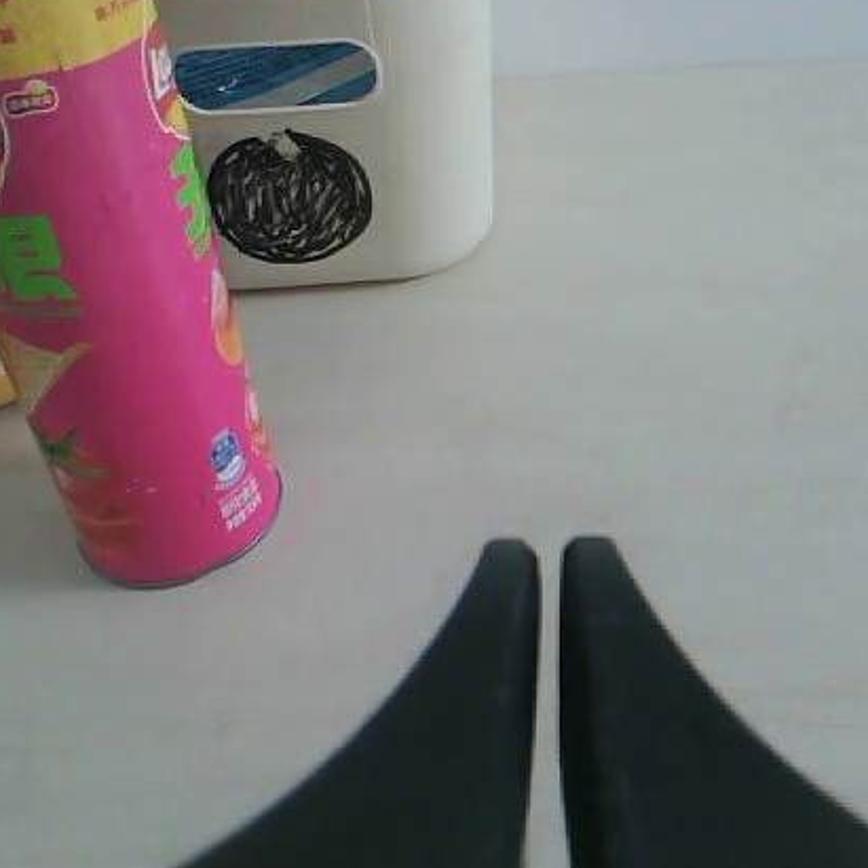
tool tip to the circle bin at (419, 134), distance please 0.332 m
